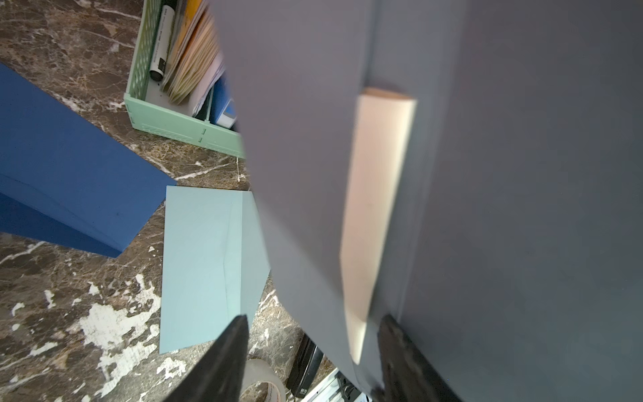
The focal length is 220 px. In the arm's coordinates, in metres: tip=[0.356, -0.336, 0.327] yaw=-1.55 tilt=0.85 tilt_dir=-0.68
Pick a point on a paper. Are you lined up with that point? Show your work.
Paper: at (215, 258)
Going straight down, the gripper lands at: (194, 260)
Error right in the picture ~ 0.031 m
Error up in the picture ~ 0.000 m
Picture right, in the arm's axes = (cos(yaw), sin(yaw)) = (cos(-1.55), sin(-1.55)) = (0.021, -1.000)
Picture up, in the arm's axes = (-sin(yaw), cos(yaw)) = (1.000, 0.021)
Move = error right * picture right + error up * picture up = 0.031 * (0.021, -1.000) + 0.000 * (1.000, 0.021) = (0.001, -0.031) m
New position = tip + move = (0.356, -0.336) + (0.001, -0.031) = (0.357, -0.367) m
Length of the move = sqrt(0.001**2 + (-0.031)**2) = 0.031 m
Lined up (within 0.02 m)? 0.031 >= 0.02, so no
